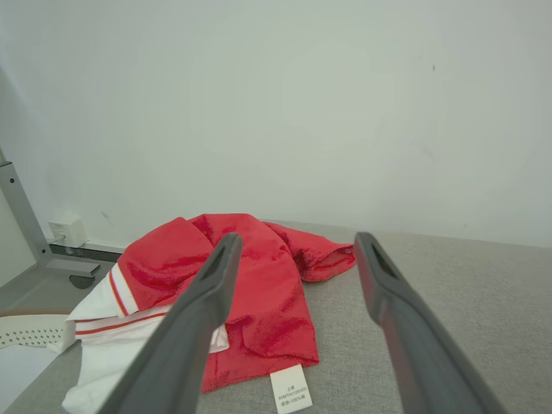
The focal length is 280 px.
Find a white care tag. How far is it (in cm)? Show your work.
Pixel: (288, 378)
Edge pixels: (274, 394), (306, 385)
Apparent span = √((306 - 274)² + (394 - 385)²) = 33 px
Actual span ≈ 2.5 cm
Depth = focal length · actual span / apparent span = 280 · 2.5 / 33 = 21.2 cm
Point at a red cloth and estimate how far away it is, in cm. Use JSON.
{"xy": [288, 256], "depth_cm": 28.6}
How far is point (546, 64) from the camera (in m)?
0.51
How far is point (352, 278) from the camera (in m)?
0.32
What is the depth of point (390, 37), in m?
0.54
